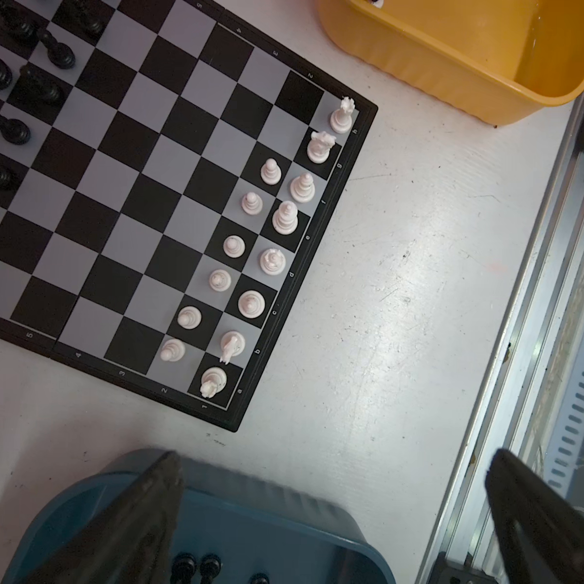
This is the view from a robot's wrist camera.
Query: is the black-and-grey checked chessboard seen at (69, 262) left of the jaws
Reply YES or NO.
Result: YES
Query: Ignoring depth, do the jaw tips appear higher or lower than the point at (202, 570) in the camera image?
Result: higher
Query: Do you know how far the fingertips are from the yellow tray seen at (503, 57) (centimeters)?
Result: 39.0 centimeters
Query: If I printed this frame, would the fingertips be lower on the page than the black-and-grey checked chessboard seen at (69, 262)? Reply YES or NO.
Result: YES
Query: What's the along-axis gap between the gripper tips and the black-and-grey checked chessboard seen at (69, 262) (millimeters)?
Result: 159 millimeters
